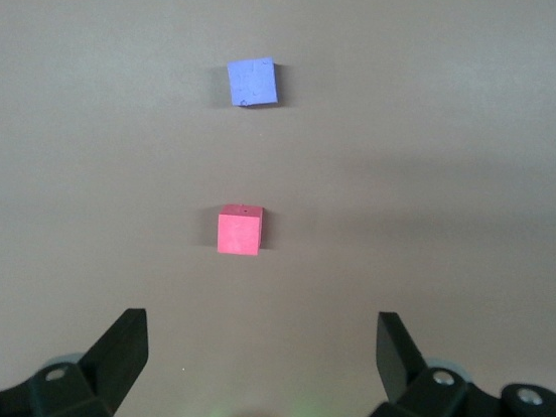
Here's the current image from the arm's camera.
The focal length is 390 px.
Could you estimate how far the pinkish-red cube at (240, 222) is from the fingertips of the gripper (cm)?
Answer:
It measures 40.8 centimetres.
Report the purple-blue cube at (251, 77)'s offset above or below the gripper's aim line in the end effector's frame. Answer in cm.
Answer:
You'd move 17.8 centimetres up.
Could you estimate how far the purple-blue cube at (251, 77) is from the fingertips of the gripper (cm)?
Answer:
It measures 42.4 centimetres.
